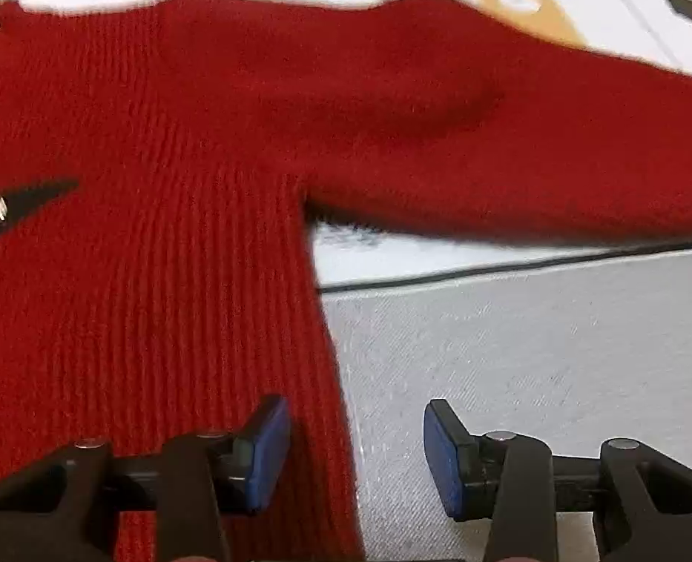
[request] closer one? the spot at (219, 78) / the small dark red knit sweater at (82, 243)
[reply] the small dark red knit sweater at (82, 243)
